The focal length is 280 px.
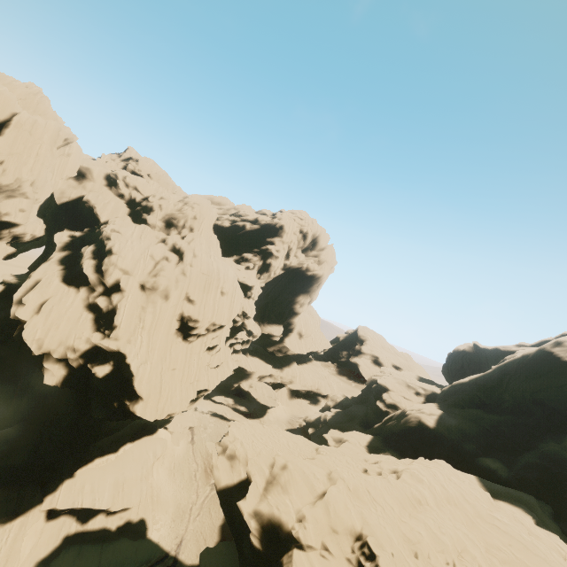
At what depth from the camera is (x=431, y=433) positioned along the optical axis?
39.6 meters

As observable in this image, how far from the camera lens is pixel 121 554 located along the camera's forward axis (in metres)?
33.1

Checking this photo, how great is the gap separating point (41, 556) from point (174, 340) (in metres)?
24.8

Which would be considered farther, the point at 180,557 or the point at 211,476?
the point at 211,476

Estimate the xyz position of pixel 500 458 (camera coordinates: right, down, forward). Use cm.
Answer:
(2712, 2191, 3550)

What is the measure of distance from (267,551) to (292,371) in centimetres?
5932

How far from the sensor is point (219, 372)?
51.7m

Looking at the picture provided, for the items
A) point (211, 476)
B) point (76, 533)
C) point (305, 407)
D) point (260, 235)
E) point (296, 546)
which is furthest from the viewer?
point (305, 407)

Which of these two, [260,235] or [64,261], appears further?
[260,235]

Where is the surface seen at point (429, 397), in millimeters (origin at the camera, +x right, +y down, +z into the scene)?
(28257, 22073, 54969)

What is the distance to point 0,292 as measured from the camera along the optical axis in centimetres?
3403

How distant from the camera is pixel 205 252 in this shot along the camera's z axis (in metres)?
46.8

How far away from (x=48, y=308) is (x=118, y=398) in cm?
1348

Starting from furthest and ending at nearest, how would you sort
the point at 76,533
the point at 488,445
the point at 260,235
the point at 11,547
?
1. the point at 260,235
2. the point at 488,445
3. the point at 76,533
4. the point at 11,547

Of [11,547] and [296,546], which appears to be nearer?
[296,546]

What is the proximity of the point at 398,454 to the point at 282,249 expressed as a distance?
40.9 metres

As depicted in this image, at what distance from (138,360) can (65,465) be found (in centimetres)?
1433

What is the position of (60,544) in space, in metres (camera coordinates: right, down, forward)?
(-24.16, 28.29, 30.73)

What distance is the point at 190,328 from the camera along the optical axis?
40.6 metres

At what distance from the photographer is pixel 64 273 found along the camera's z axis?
36.8 meters

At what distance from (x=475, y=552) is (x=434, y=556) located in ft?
13.2

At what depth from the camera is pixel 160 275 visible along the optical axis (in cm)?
3934

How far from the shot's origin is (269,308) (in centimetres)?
7269
